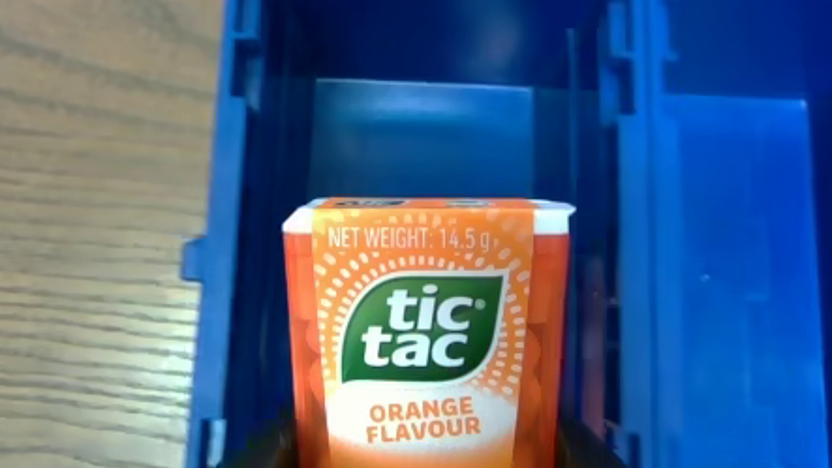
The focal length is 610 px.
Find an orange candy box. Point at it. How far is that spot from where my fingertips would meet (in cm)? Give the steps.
Where the fingertips would meet: pixel (414, 443), depth ≈ 9.6 cm
Orange candy box: pixel (431, 376), depth ≈ 7.8 cm
Forward = object depth − fingertip depth = 7.8 − 9.6 = -1.8 cm
Right of the fingertips ≈ 0.2 cm
Down from the fingertips ≈ -1.5 cm
Straight-line distance = √(forward² + right² + down²) = √((-1.8)² + 0.2² + (-1.5)²) = 2.4 cm
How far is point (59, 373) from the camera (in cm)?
20.2
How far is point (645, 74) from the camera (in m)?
0.137
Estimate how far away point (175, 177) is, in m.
0.214
